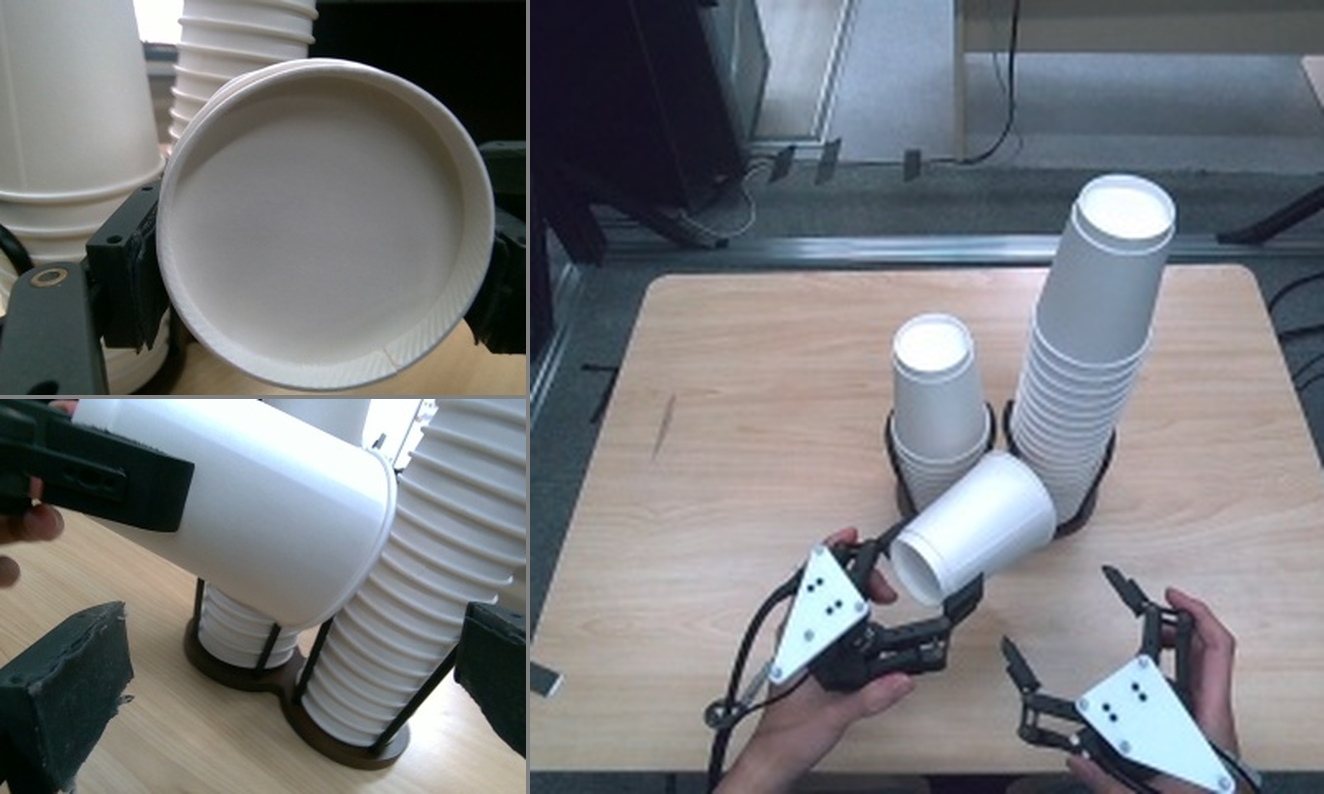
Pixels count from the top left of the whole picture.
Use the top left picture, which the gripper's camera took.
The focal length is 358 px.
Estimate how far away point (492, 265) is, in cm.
8.0
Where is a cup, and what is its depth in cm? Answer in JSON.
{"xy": [326, 223], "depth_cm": 7.8}
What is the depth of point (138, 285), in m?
0.07
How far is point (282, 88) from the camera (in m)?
0.07
